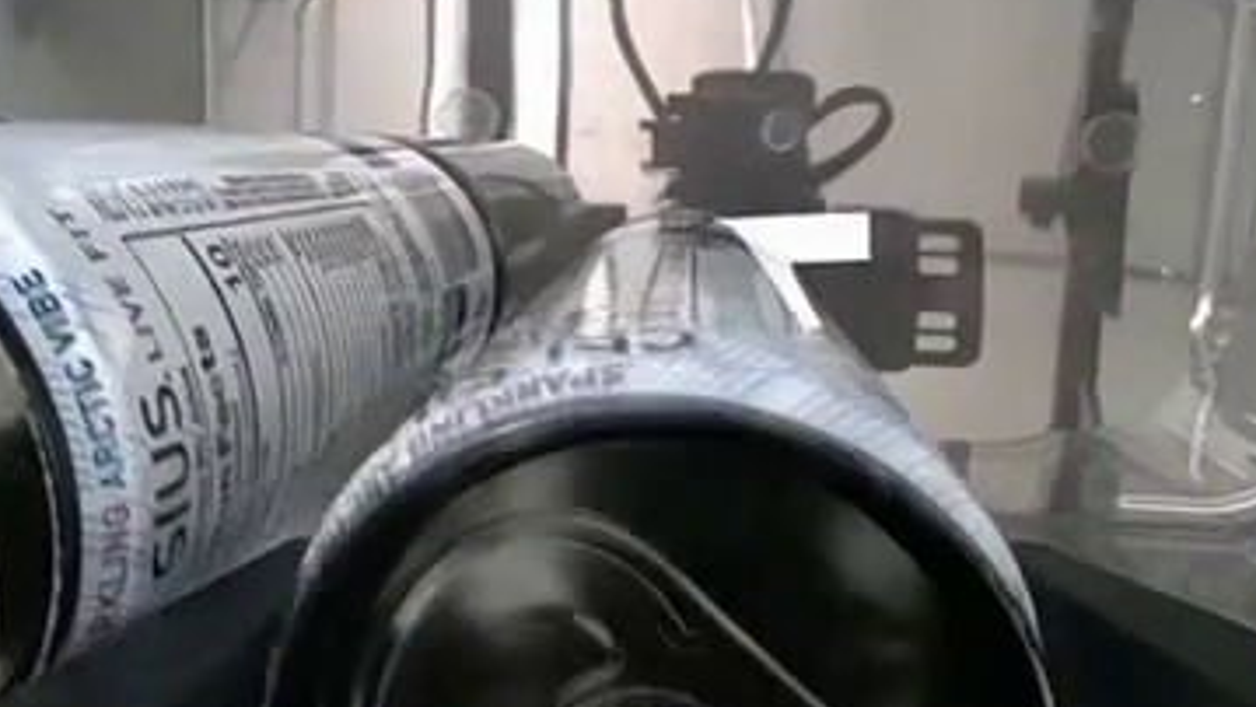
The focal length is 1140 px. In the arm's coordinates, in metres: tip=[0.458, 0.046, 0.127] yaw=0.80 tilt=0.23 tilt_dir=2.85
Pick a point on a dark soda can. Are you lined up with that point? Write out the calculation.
Dark soda can: pixel (659, 698)
Where the gripper would land: (688, 590)
Gap right in the picture: about -0.001 m
Gap up in the picture: about 0.004 m
Picture right, in the arm's axes = (cos(yaw), sin(yaw)) = (cos(0.80), sin(0.80)) = (0.697, 0.717)
Picture up, in the arm's axes = (-sin(yaw), cos(yaw)) = (-0.717, 0.697)
Move = gap right * picture right + gap up * picture up = -0.001 * (0.697, 0.717) + 0.004 * (-0.717, 0.697) = (-0.004, 0.002) m
New position = tip + move = (0.458, 0.046) + (-0.004, 0.002) = (0.454, 0.048) m
Length of the move = sqrt((-0.004)^2 + 0.002^2) = 0.004 m
Lined up (within 0.02 m)? 0.004 < 0.02, so yes
